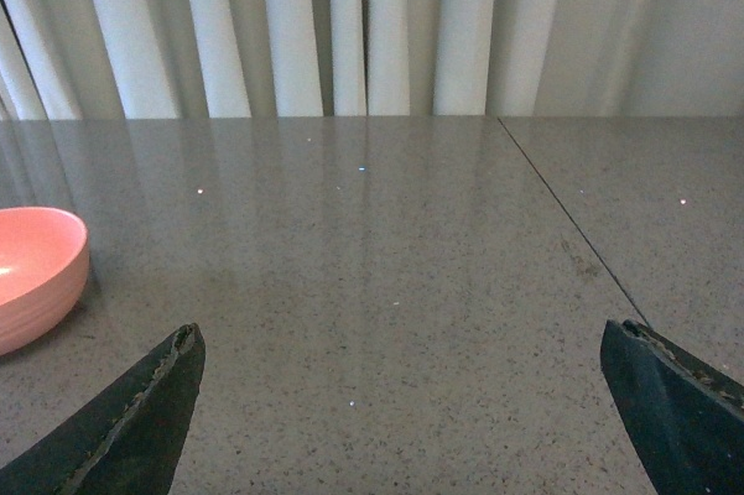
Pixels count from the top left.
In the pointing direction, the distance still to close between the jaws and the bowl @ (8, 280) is 21.7 cm.
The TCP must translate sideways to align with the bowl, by 26.2 cm left.
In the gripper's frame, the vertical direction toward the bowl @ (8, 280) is down.
